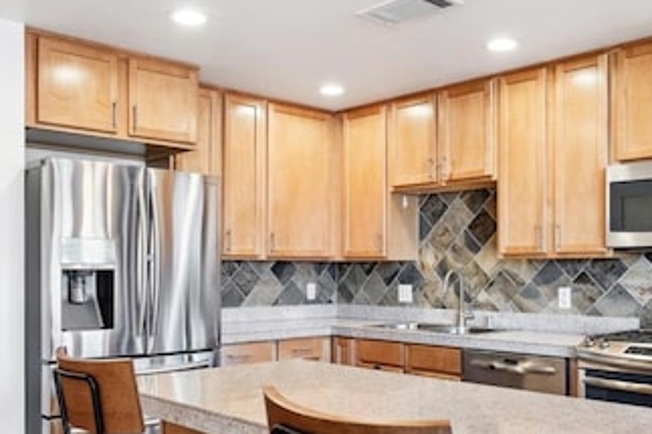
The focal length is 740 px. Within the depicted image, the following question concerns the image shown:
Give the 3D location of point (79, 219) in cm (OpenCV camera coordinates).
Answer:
(-111, 2, 334)

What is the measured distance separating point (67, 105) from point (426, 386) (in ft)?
7.72

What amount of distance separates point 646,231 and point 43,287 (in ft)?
9.15

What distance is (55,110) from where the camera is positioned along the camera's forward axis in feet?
11.6

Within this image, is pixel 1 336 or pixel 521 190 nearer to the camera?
pixel 1 336

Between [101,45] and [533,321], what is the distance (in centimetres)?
279

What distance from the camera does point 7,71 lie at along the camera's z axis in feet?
11.1

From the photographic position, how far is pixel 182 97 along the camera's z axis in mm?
4068

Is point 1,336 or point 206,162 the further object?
point 206,162

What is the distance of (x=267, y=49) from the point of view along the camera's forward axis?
3.85m

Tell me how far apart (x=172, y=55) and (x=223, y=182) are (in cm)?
89

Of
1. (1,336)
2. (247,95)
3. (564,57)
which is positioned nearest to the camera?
(1,336)

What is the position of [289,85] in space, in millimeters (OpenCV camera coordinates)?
(-218, -779, 4543)

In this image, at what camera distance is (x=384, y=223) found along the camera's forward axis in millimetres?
4828

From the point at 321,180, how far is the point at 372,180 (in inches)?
14.4

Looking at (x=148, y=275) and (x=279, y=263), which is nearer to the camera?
(x=148, y=275)

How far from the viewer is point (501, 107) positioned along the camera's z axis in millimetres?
4195

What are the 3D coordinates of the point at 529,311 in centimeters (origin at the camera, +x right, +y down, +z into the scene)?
(121, 57, 433)

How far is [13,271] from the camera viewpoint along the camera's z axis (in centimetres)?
334

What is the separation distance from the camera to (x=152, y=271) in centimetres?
357

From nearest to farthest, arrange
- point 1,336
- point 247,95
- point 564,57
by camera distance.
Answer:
point 1,336 → point 564,57 → point 247,95

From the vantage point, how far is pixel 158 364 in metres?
3.52

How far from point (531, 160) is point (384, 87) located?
106 centimetres
